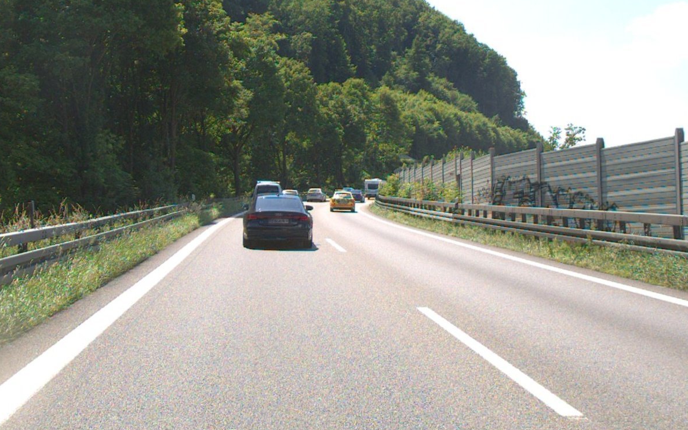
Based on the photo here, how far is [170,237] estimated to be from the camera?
84.3 feet

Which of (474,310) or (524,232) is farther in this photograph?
(524,232)

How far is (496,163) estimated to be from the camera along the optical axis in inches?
1551

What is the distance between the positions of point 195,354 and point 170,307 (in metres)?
3.45

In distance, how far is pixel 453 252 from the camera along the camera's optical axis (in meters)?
24.1

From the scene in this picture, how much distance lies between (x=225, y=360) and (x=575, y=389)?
3002mm

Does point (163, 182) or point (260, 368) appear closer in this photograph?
point (260, 368)

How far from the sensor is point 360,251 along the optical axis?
2370cm

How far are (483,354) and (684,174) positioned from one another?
20950 millimetres

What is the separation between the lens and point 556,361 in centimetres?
865

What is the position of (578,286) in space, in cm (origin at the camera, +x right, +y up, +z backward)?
(386, -113, -1578)

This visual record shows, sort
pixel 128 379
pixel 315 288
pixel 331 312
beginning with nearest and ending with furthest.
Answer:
pixel 128 379
pixel 331 312
pixel 315 288

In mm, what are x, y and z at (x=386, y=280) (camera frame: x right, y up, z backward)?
(741, -1080, -16443)

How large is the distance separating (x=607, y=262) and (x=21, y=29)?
30.2 m

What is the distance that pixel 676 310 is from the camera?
40.9 feet

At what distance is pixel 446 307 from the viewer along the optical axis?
1263 cm

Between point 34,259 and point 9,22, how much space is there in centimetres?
3099

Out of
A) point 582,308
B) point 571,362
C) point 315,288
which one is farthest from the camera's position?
point 315,288

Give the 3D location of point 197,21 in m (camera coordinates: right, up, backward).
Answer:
(-8.77, 11.08, -55.41)

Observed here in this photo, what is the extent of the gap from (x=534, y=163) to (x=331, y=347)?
93.2 ft

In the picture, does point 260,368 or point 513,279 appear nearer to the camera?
point 260,368

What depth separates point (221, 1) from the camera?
65.9 meters

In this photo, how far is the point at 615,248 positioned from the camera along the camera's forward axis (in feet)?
61.8
